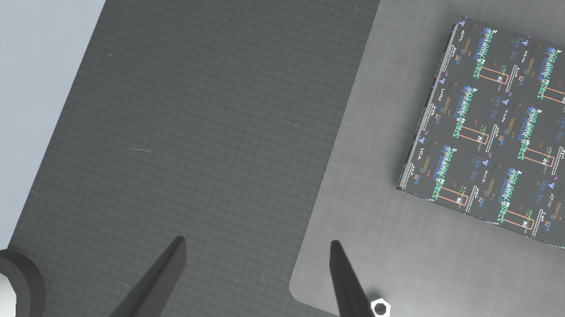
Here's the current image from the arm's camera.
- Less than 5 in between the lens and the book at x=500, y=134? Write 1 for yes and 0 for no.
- 0
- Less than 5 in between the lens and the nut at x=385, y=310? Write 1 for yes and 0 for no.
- 0
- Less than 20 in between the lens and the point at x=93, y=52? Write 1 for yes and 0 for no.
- 1
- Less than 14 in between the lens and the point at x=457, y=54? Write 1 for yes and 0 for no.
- 1
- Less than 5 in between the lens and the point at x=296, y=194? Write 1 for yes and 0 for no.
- 0
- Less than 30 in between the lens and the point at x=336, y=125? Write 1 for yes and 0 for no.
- 1
